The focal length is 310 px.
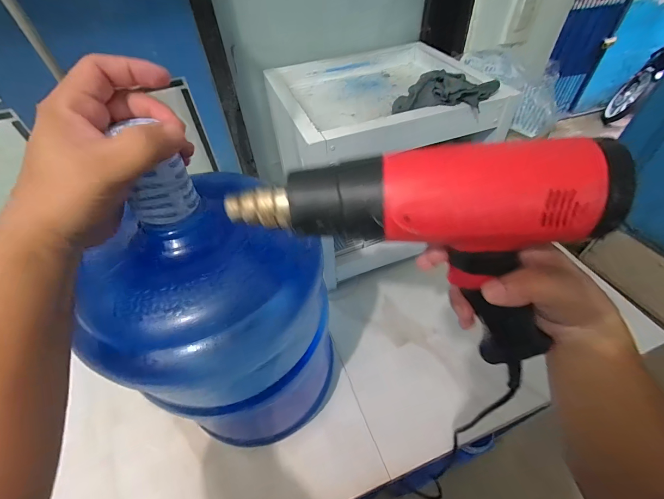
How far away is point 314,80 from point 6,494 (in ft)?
2.262

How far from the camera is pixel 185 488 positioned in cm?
48.2

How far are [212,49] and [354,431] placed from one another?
0.690 meters

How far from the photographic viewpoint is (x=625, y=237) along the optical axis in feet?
4.602

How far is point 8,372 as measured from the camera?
0.606 ft

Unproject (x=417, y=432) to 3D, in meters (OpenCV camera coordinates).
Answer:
(0.141, 0.302, 0.512)

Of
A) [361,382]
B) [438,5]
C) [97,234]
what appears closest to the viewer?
[97,234]

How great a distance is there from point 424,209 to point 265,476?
0.519m

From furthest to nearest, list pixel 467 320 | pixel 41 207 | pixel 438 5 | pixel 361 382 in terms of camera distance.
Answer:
pixel 438 5
pixel 361 382
pixel 467 320
pixel 41 207

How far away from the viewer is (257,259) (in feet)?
0.888

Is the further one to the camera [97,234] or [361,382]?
[361,382]

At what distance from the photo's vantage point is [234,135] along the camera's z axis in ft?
2.088

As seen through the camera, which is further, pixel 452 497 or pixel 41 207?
pixel 452 497

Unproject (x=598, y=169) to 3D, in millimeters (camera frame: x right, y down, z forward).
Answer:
(152, -45, 176)

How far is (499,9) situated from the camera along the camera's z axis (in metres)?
0.634

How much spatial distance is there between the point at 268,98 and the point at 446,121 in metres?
0.381

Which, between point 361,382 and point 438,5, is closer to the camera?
point 361,382

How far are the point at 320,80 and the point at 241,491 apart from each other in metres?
0.756

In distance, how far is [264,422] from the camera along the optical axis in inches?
17.57

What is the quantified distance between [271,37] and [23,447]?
672 mm

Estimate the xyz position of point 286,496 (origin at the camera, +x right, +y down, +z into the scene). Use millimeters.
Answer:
(-72, 384, 483)

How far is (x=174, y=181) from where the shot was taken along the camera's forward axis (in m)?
0.245

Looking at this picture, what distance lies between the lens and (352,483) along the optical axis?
0.479 meters
